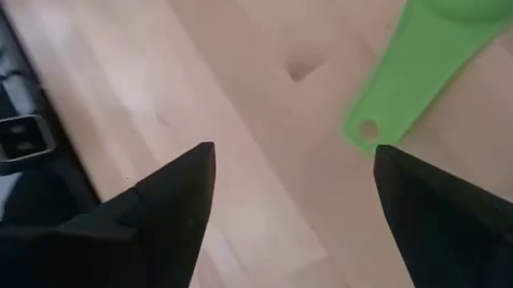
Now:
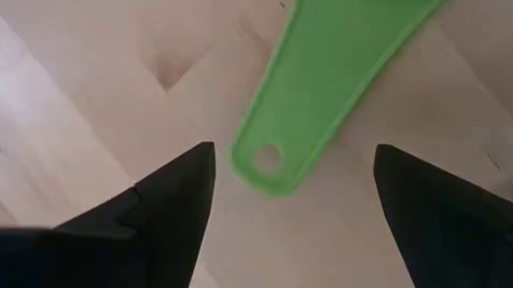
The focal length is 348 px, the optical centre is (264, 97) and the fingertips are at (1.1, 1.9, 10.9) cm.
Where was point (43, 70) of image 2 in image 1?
[209, 70]
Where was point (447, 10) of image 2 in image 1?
[509, 34]
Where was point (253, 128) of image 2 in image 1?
[361, 110]
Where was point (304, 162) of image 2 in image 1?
[395, 135]
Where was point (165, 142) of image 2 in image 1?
[290, 122]
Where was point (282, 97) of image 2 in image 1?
[384, 89]
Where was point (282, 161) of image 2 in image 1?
[379, 132]
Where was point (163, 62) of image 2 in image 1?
[296, 64]
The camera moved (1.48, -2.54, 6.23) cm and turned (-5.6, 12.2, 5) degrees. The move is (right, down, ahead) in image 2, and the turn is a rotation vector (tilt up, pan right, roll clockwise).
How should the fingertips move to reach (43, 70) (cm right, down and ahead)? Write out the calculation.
Same point in image 1: (209, 70)
Lens distortion: small
Without the rotation = (209, 70) rotated by (5.6, -12.2, -5) degrees = (124, 41)
Disparity in x = 124 - 43 = 81 px
Pixels from centre = 124 - 264 = -140 px
Depth = (focal length · move right - pixels from centre · move ahead) / disparity = (348 · 1.48 - (-140) · 6.23) / 81 = (515.04 - (-872.2)) / 81 = 1387.24 / 81 = 17.1 cm
Right of the camera = (x - centre x) · depth / focal length = (43 - 264) · 17.1 / 348 = -10.9 cm
Down from the camera = (y - centre y) · depth / focal length = (70 - 97) · 17.1 / 348 = -1.3 cm
From the fingertips = (right, down, depth) - fingertips = (-10.9, -1.3, 17.1) - (1.1, 1.9, 10.9) = (-12.0, -3.2, 6.2) cm
Between the fingers? no
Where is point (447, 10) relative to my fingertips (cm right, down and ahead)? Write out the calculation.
Same point in image 1: (509, 34)
Lens distortion: small
Without the rotation = (509, 34) rotated by (5.6, -12.2, -5) degrees = (409, -9)
Disparity in x = 409 - 447 = -38 px
Pixels from centre = 409 - 264 = 145 px
Depth = (focal length · move right - pixels from centre · move ahead) / disparity = (348 · 1.48 - 145 · 6.23) / (-38) = (515.04 - 903.35) / (-38) = -388.31 / (-38) = 10.2 cm
Right of the camera = (x - centre x) · depth / focal length = (447 - 264) · 10.2 / 348 = 5.4 cm
Down from the camera = (y - centre y) · depth / focal length = (10 - 97) · 10.2 / 348 = -2.5 cm
From the fingertips = (right, down, depth) - fingertips = (5.4, -2.5, 10.2) - (1.1, 1.9, 10.9) = (4.3, -4.4, -0.7) cm
Between the fingers? no
